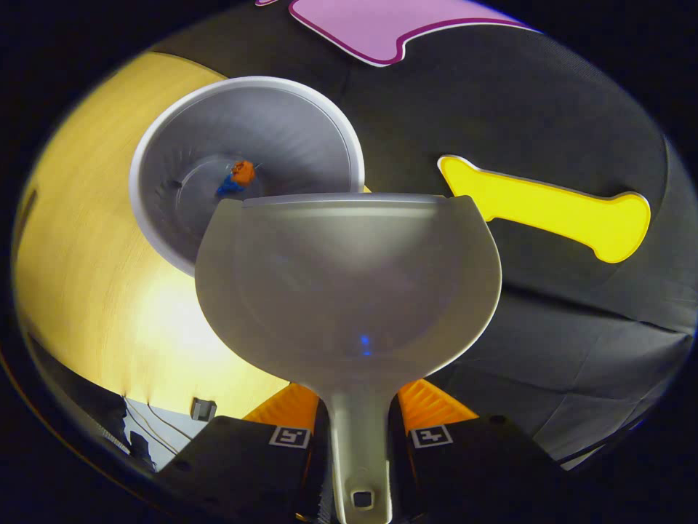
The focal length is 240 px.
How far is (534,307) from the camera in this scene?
41.3 cm

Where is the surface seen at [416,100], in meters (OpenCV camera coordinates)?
(0.069, -0.196, 0.184)

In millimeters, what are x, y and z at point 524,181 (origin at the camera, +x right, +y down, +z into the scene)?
(199, -107, 196)

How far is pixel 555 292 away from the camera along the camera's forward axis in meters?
0.348

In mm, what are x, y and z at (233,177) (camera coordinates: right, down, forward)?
(-179, -149, 307)

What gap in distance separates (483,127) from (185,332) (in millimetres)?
552

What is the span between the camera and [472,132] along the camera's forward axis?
184mm

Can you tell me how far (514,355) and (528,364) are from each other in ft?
0.194

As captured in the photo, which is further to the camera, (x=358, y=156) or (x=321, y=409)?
(x=358, y=156)

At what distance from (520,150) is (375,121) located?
18.5 cm

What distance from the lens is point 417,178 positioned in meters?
0.332

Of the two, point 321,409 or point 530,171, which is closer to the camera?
point 321,409

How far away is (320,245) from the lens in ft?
0.556

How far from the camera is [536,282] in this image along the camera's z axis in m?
0.369

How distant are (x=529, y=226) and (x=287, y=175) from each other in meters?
0.367

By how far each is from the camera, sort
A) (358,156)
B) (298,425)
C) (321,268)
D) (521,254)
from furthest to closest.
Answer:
1. (521,254)
2. (358,156)
3. (321,268)
4. (298,425)

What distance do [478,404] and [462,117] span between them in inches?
31.09

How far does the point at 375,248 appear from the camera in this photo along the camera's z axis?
0.170 metres

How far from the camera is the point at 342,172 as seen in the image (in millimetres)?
271

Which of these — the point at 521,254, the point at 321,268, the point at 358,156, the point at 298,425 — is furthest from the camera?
the point at 521,254

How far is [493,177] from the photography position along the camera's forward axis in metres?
0.227

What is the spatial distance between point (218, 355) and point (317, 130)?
18.80 inches

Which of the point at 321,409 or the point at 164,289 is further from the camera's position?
the point at 164,289
